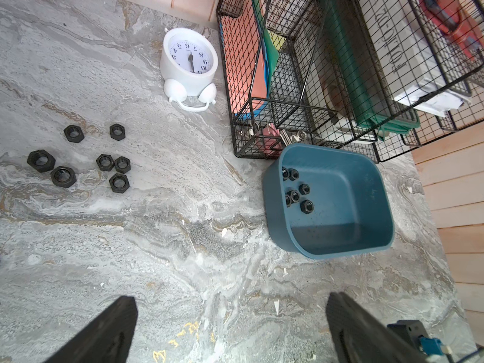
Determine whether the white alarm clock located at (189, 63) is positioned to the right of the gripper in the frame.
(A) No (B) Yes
A
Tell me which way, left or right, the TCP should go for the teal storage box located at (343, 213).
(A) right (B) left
A
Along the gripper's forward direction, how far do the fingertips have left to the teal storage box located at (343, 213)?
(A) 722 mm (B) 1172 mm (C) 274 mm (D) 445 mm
C
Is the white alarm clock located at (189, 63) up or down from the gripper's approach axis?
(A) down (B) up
B
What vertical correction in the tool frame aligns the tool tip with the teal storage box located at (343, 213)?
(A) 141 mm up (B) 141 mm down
B
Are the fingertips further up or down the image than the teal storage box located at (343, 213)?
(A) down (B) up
A
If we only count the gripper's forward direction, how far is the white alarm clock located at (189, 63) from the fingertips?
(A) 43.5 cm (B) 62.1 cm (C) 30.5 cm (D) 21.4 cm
C
